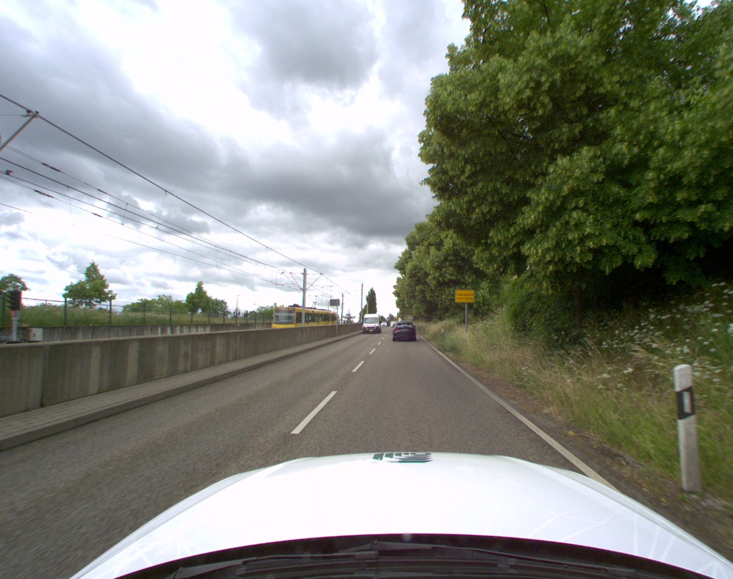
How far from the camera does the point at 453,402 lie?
638 cm

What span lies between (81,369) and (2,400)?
1.30 meters

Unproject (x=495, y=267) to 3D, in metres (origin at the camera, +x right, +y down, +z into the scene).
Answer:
(3.33, -0.55, 8.88)

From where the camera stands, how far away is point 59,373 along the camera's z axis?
6542 millimetres

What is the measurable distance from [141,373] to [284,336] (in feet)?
32.5

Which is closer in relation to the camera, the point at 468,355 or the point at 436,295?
the point at 468,355

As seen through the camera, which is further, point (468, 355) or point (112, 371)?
point (468, 355)

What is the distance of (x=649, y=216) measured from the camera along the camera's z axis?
5.99 m

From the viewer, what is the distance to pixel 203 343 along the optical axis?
1098cm

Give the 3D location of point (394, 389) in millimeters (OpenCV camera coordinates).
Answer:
(670, 2197, 7758)

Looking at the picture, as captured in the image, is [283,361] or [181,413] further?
[283,361]

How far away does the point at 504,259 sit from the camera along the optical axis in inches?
354

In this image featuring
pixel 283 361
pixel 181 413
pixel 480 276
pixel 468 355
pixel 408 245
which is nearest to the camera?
pixel 181 413

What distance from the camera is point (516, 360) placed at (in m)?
9.10

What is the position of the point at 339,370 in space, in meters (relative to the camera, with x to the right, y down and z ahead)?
(-0.79, 2.52, 11.17)

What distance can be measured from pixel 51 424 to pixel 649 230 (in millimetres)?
10189

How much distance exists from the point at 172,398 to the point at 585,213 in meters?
9.09

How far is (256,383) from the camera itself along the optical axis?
9106 millimetres

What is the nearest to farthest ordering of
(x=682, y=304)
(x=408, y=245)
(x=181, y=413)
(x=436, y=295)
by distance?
(x=181, y=413), (x=682, y=304), (x=436, y=295), (x=408, y=245)

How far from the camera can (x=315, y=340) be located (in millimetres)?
24800

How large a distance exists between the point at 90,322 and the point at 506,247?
20140 millimetres

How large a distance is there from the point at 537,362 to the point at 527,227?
3313 mm

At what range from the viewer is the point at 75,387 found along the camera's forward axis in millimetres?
6834
